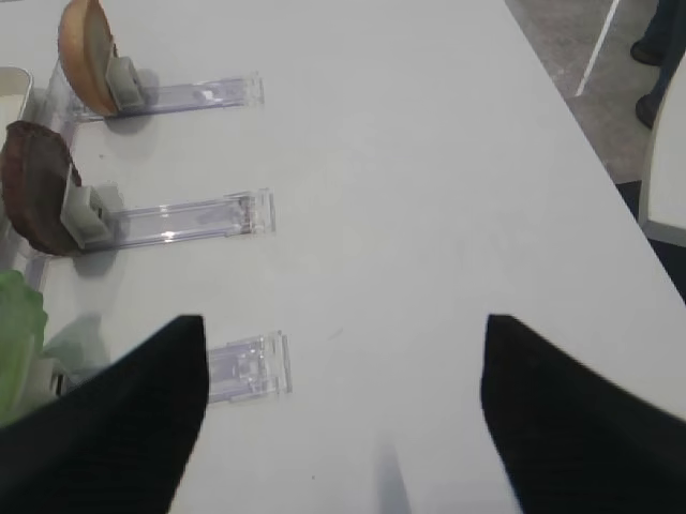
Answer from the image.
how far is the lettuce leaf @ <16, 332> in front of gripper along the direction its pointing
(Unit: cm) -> 14.8 cm
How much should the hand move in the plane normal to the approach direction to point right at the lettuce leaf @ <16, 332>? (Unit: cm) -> left by 18.0 cm, down by 8.6 cm
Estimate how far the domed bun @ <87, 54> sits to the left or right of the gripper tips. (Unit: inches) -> left by 7.8 in
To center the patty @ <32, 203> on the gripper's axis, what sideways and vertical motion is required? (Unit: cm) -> left by 19.0 cm, down by 3.0 cm
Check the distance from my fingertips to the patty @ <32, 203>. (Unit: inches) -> 11.1 in
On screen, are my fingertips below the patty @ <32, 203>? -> yes
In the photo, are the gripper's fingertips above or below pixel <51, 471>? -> above
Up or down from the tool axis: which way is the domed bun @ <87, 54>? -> up
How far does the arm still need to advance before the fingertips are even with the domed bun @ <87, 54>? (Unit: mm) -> 328 mm
